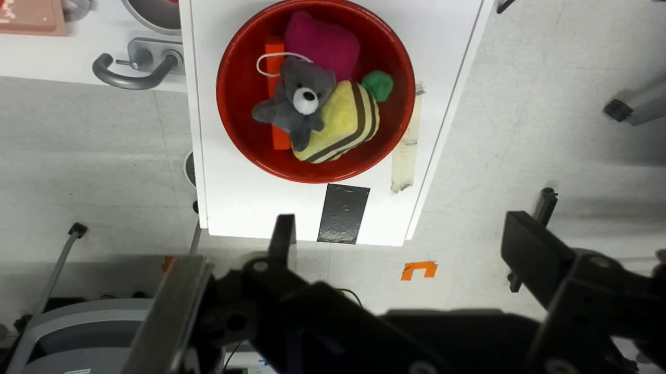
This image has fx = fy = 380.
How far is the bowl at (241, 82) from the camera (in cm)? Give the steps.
True size: about 15.5 cm
Edges: (216, 91), (414, 91)
Size in pixels = 414 - 216 = 198 px
Depth = focal length * true size / size in pixels = 380 * 15.5 / 198 = 29.7 cm
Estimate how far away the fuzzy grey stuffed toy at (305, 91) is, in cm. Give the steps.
True size: about 5.6 cm
Edges: (281, 129), (321, 67)
Size in pixels = sqrt((321 - 281)^2 + (129 - 67)^2) = 74 px
Depth = focal length * true size / size in pixels = 380 * 5.6 / 74 = 28.8 cm
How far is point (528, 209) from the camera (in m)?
1.447
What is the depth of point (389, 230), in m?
0.453
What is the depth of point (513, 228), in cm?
15.4
